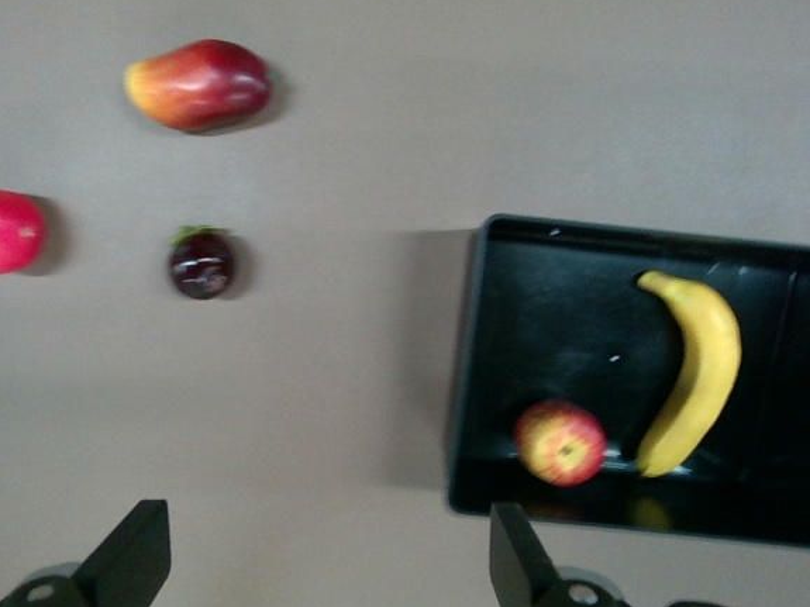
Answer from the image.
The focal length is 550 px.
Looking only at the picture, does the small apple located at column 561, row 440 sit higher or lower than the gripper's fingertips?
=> Higher.
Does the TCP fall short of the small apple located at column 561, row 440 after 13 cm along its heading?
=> Yep.
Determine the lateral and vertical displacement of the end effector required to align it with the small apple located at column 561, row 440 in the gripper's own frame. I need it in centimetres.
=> right: 17.9; down: 6.2
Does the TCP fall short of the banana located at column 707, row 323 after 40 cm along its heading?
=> Nope.
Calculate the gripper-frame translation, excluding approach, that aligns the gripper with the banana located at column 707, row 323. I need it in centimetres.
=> right: 30.9; up: 3.7
